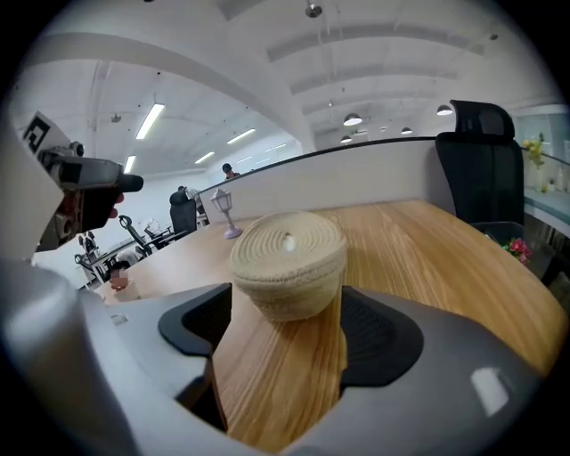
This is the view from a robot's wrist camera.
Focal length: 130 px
Q: Distance of point (362, 129) from the lens? Round it. Reply in plain English.
A: Along the camera's viewing axis, point (362, 129) is 17 ft out.
Q: Give me the range from the camera to point (182, 180). Round it. Reply in plain English.
A: Point (182, 180) has a depth from the camera of 18 ft.
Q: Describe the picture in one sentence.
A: A gripper with black-padded jaws is positioned around an upside-down woven basket on a wooden table in a bright, white office-like room.
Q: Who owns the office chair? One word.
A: Unknown
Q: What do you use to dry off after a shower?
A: A towel
Q: distance between the point at (288, 234) and point (182, 180)? Round it. Reply in plain English.
A: Taking depth into account, the point at (288, 234) and point (182, 180) are 25 ft apart.
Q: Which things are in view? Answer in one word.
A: Basket, lamp, table, chairs, lights, flowers, gripper
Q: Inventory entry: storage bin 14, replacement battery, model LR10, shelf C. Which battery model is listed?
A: LR10
Q: what is distance of point (207, 120) to the camera
Round it. Reply in plain English.
A: From where the picture was taken, point (207, 120) is about 12 ft away.
